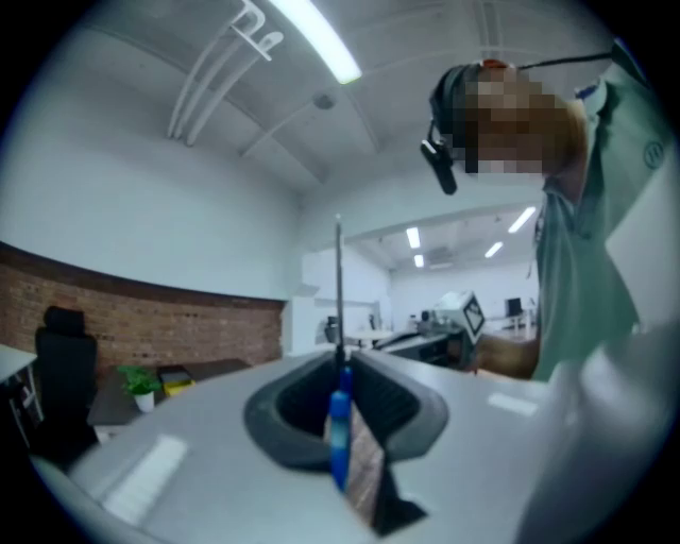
Question: Can you tell if the point at column 389, row 302 is closer to the camera than the point at column 291, row 236? Reply YES or NO.
Answer: NO

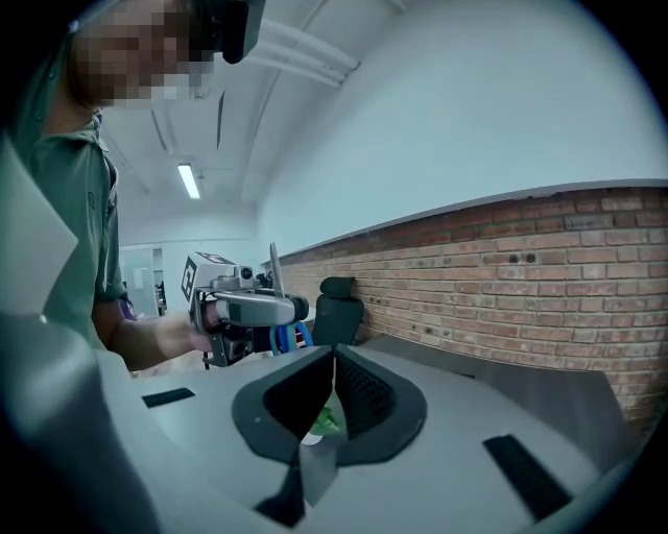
Question: Can you tell if the point at column 190, row 220 is closer to the camera than the point at column 291, row 123? Reply YES or NO.
Answer: NO

